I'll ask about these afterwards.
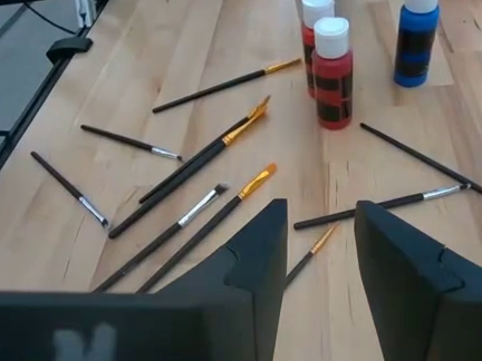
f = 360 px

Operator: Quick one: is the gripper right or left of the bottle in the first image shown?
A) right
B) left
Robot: B
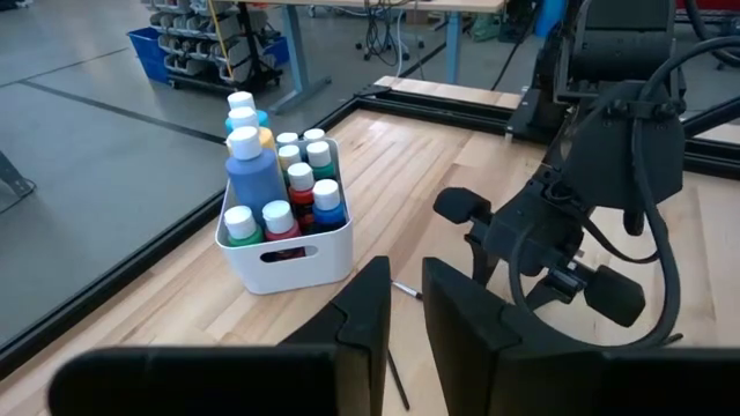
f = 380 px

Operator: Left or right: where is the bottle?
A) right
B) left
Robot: B
